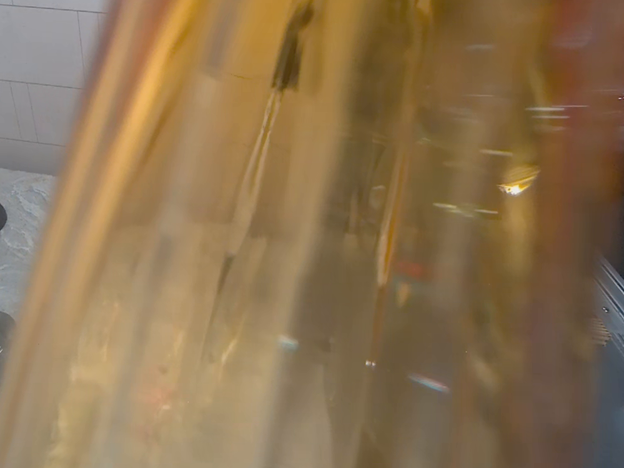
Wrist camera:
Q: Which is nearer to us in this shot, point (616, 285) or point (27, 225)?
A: Point (27, 225) is closest.
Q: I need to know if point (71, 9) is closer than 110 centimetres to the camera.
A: yep
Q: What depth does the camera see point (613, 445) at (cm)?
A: It's roughly 59.5 centimetres from the lens.
